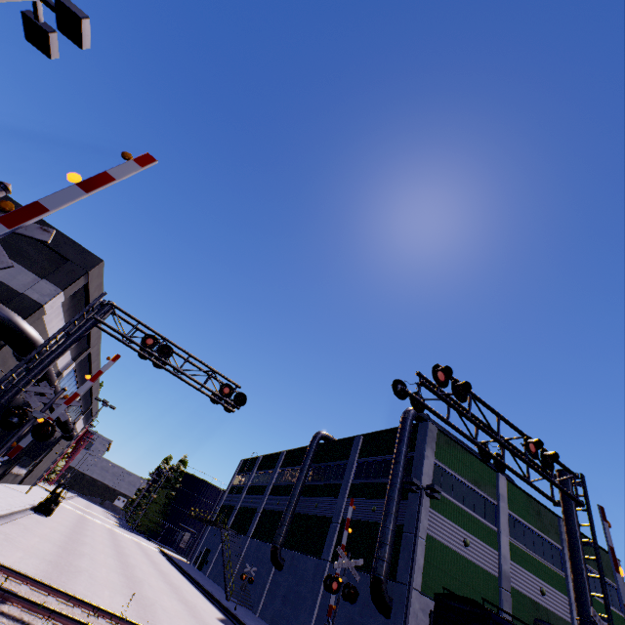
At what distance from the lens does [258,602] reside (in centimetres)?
2684

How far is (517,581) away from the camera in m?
21.7

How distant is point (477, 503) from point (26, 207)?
2915 centimetres

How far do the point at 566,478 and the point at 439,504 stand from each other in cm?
1244

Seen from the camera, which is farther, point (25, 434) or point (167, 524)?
point (167, 524)

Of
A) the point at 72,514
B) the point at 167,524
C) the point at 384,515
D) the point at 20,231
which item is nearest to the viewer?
the point at 20,231

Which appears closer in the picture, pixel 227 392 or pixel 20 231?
pixel 20 231

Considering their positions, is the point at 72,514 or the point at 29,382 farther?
the point at 72,514

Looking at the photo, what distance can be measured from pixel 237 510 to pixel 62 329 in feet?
130

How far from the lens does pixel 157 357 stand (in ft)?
47.1

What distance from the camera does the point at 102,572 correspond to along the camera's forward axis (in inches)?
631

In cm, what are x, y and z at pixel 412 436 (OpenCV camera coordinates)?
(778, 960, 2428)

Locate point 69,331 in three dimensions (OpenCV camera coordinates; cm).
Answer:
(-1065, 84, 1372)

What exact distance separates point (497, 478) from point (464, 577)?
327 inches

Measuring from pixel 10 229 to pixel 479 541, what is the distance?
28.8 metres

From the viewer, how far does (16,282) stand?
14.1m

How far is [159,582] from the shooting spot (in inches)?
835

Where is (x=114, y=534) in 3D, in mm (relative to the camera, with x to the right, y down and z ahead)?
(-23098, 25949, 36500)

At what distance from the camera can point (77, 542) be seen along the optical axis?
20688 millimetres

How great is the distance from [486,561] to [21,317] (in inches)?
1195

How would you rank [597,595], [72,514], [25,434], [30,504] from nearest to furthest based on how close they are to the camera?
[597,595], [30,504], [25,434], [72,514]

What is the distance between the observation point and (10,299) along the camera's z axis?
13.7 metres

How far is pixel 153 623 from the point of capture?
12.2 m
